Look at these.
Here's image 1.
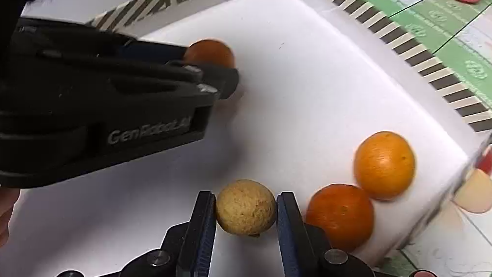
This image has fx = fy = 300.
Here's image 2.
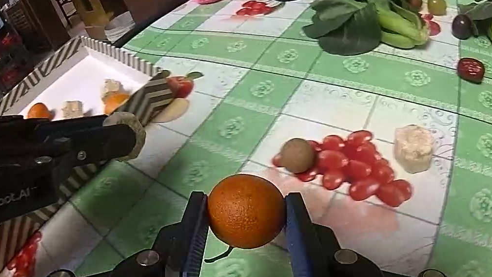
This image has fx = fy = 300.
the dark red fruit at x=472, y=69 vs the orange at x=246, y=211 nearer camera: the orange
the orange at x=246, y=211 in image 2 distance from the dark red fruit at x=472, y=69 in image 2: 221 millimeters
